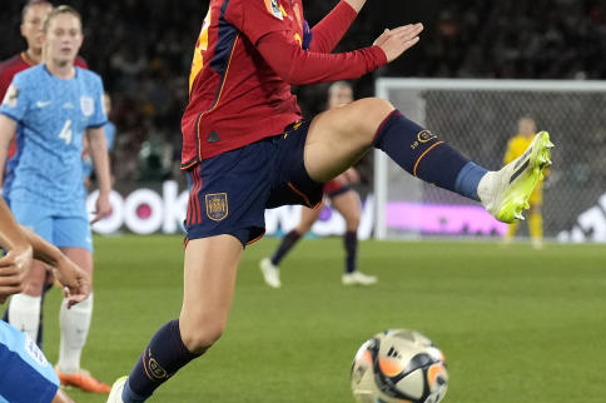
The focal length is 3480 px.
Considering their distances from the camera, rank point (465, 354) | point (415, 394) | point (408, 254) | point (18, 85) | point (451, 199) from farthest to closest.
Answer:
1. point (451, 199)
2. point (408, 254)
3. point (465, 354)
4. point (18, 85)
5. point (415, 394)

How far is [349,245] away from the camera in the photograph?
116 feet

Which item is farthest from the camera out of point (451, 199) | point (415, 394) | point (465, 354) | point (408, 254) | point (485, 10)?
point (485, 10)

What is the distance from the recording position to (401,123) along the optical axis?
12013 millimetres

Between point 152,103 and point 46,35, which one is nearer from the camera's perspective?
point 46,35

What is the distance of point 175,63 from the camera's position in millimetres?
67355

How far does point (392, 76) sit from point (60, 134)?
52.1 meters

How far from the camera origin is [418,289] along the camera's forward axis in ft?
112

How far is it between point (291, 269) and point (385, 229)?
16.2 meters

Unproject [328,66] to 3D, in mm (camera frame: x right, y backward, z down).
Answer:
(88, -11891, -460)

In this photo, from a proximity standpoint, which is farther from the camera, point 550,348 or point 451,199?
point 451,199

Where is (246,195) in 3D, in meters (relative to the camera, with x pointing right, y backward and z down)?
(-0.20, -12.45, -0.02)

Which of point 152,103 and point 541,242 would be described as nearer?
point 541,242

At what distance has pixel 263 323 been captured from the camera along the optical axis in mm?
27114

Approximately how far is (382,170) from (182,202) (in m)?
3.29

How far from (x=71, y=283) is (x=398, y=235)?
154ft

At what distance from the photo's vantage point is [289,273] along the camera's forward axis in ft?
126

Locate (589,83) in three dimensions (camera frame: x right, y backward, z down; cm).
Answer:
(460, -5594, -190)

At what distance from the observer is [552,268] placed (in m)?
41.2

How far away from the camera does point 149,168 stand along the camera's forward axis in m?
57.6

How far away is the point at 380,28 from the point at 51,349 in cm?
4495

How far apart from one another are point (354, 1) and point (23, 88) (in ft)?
19.9

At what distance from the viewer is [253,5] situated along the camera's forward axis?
40.0 feet
